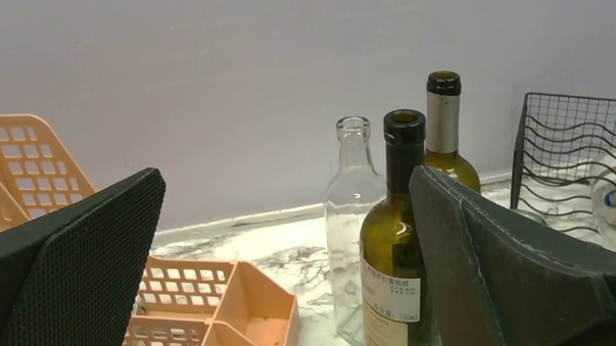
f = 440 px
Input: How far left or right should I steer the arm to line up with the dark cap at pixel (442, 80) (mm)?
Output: right: 122 mm
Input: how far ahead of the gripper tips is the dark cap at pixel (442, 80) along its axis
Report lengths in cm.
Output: about 18.3 cm
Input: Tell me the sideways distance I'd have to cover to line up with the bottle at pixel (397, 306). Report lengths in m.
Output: right: 0.077 m
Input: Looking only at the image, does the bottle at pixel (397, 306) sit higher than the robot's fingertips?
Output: no
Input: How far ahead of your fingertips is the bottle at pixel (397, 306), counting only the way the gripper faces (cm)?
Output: about 2.6 cm
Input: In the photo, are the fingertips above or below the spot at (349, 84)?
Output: below
